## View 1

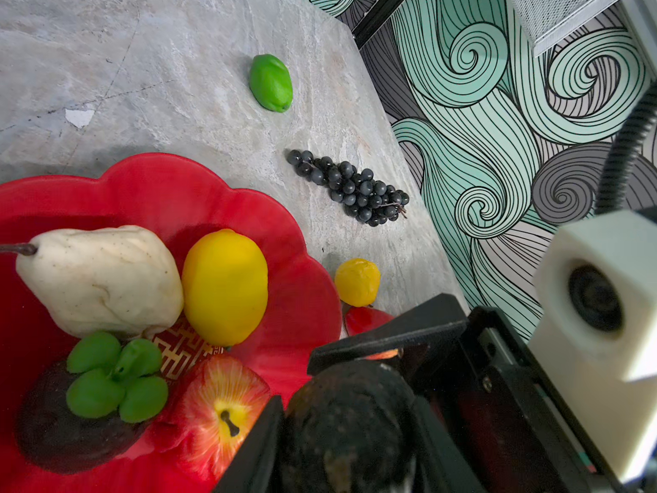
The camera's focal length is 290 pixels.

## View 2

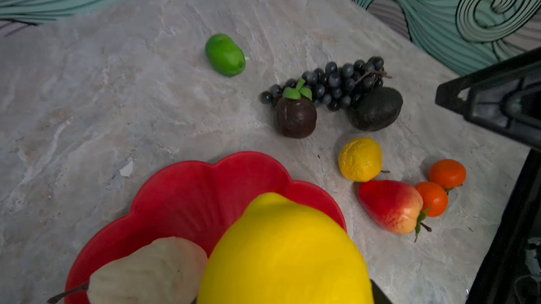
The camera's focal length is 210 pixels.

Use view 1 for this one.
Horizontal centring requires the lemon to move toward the right.
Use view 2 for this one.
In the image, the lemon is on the right.
